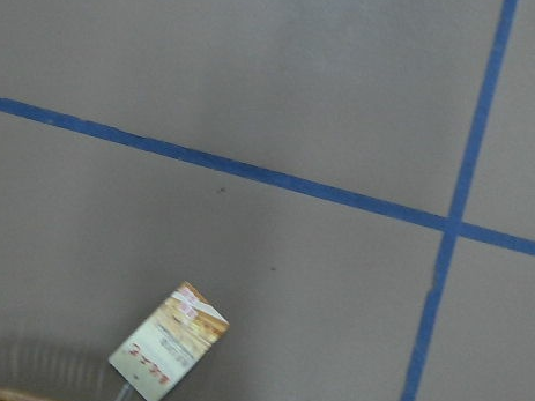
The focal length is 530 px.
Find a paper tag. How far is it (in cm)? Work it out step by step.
Pixel: (180, 331)
Edges: (129, 382), (208, 303)
Apparent span = sqrt((208 - 129)**2 + (382 - 303)**2) = 112 px
Physical span ~ 7.2 cm
Distance from the camera = focal length * physical span / apparent span = 530 * 7.2 / 112 = 34.1 cm
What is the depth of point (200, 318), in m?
0.358
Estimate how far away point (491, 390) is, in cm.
35.5
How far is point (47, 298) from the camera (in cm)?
36.4
